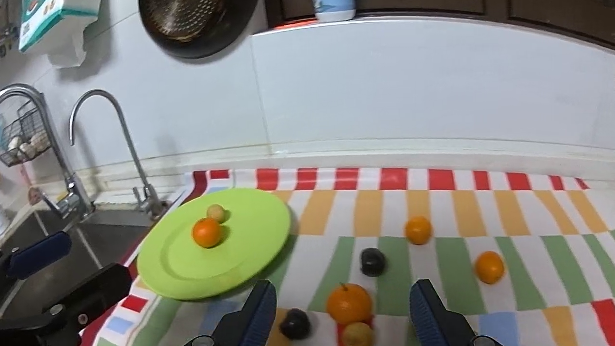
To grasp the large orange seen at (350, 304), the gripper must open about 4.0cm.
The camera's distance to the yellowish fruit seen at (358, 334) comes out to 22.6cm.
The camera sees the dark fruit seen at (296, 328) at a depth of 24.0cm.
